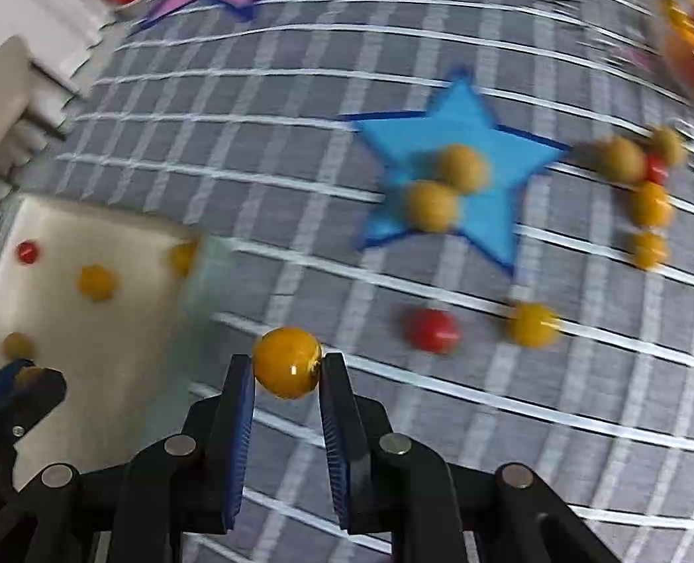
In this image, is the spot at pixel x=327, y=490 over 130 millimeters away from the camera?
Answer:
Yes
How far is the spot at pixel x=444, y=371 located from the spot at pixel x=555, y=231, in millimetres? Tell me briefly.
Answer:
That's roughly 91 millimeters.
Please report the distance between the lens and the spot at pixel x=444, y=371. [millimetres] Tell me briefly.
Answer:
187 millimeters or so.
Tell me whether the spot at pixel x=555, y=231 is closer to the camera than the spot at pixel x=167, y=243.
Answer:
Yes
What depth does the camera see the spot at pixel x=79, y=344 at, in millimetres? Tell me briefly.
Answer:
About 231 millimeters from the camera.
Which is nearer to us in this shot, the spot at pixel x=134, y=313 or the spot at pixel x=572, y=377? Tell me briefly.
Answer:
The spot at pixel x=572, y=377 is the nearer one.
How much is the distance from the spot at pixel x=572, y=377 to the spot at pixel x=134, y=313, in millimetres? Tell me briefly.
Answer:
Around 250 millimeters, point to point.
